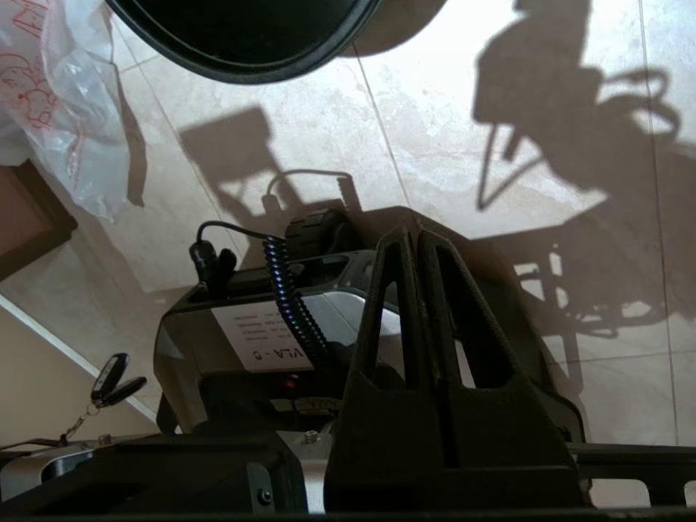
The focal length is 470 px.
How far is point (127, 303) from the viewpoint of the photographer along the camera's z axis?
94.9 cm

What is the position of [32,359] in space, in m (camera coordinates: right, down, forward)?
(-0.687, 0.216, 1.061)

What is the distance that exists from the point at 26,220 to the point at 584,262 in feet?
2.900

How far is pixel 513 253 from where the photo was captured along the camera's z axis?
64.1 centimetres

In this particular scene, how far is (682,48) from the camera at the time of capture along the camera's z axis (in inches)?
18.17

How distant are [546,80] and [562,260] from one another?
0.793 feet

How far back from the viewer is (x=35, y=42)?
2.189ft

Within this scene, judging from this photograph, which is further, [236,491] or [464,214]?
[464,214]

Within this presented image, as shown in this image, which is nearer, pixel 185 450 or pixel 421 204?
pixel 185 450

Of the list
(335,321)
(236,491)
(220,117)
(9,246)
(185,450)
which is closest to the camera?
(236,491)

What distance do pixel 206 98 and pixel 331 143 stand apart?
0.186 m

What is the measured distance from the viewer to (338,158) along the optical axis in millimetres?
646

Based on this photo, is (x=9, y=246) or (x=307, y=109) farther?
(x=9, y=246)

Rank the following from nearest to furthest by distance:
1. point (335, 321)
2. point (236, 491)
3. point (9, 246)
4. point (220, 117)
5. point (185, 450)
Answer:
point (236, 491) → point (185, 450) → point (335, 321) → point (220, 117) → point (9, 246)

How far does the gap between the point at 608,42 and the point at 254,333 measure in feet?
1.603

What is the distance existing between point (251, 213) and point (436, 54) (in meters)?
0.364

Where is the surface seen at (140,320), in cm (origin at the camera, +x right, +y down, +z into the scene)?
(-41.6, 12.0, 96.5)

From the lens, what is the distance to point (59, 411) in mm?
1067

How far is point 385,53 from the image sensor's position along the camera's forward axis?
1.826 ft

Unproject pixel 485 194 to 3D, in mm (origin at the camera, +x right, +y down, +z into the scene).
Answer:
(181, -88, 610)

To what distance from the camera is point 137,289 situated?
0.918 m

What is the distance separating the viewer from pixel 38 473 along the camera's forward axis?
413 millimetres

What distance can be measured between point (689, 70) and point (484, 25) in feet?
0.728
